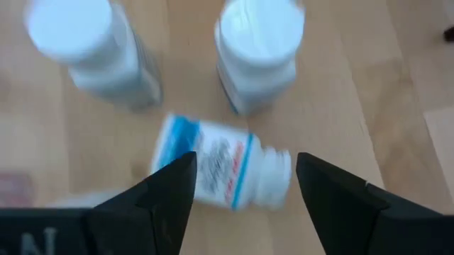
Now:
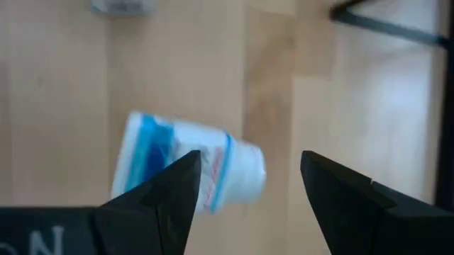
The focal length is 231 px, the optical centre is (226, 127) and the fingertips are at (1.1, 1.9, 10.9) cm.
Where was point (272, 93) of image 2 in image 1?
[403, 136]
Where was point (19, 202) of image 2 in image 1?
out of view
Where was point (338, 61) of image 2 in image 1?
out of view
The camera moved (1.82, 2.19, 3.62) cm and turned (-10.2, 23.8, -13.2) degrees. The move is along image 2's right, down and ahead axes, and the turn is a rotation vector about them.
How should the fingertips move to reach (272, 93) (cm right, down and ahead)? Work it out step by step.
Match in image 1: (403, 136)
Lens distortion: small
With the camera's turn undone = (403, 136) rotated by (10.2, -23.8, 13.2) degrees = (281, 120)
Disparity in y = 120 − 93 = 27 px
Pixels from centre = 120 − 127 = -7 px
Depth = (focal length × move down − pixels from centre × move ahead) / disparity = (231 × 2.19 − (-7) × 3.62) / 27 = (505.89 − (-25.34)) / 27 = 531.23 / 27 = 19.7 cm
Right of the camera = (x − centre x) × depth / focal length = (272 − 226) × 19.7 / 231 = 3.9 cm
Down from the camera = (y − centre y) × depth / focal length = (93 − 127) × 19.7 / 231 = -2.9 cm
From the fingertips = (right, down, depth) − fingertips = (3.9, -2.9, 19.7) − (1.1, 1.9, 10.9) = (2.8, -4.8, 8.8) cm
Between the fingers? no
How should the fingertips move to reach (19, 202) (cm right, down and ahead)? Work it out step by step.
Match in image 1: out of view, so can't triangulate
Depth ≈ 12.3 cm
Right of the camera ≈ -11.2 cm
Down from the camera ≈ 4.0 cm
From the fingertips = (right, down, depth) − fingertips = (-11.2, 4.0, 12.3) − (1.1, 1.9, 10.9) = (-12.3, 2.1, 1.4) cm
Between the fingers? no
